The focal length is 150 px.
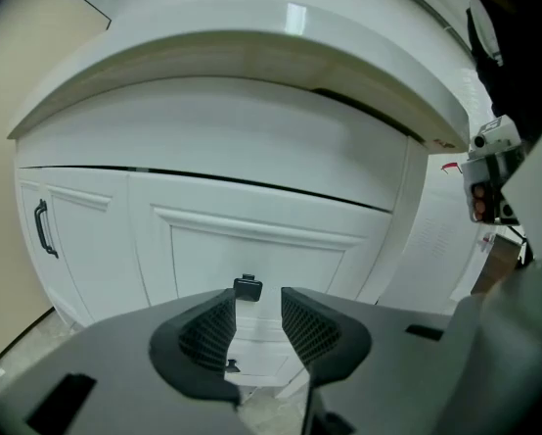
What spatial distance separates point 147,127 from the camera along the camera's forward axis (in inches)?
3.99

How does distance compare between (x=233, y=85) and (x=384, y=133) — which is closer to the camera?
(x=233, y=85)

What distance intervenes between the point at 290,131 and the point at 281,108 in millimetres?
22

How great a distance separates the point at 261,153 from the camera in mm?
127

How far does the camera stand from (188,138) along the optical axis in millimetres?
113

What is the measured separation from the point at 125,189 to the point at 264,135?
6.48 inches

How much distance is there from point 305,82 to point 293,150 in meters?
0.061

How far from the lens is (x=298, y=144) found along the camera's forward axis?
12.7 centimetres

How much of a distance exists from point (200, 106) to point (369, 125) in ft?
0.536

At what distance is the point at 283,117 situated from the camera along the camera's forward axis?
116 mm

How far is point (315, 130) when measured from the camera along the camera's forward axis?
0.123 m

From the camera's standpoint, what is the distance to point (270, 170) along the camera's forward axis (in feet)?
0.442

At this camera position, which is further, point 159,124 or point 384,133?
point 384,133

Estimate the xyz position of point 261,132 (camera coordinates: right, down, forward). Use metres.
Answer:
(-0.007, -0.075, 0.119)

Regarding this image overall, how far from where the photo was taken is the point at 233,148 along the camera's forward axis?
0.122m

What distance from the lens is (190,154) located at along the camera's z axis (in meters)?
0.119

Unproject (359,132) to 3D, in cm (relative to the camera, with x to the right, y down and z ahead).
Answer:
(9.0, -8.4, 12.6)

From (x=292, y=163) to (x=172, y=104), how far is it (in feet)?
0.409

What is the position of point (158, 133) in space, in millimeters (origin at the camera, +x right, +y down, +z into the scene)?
(-106, -80, 106)

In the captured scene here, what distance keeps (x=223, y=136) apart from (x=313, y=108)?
0.085 m
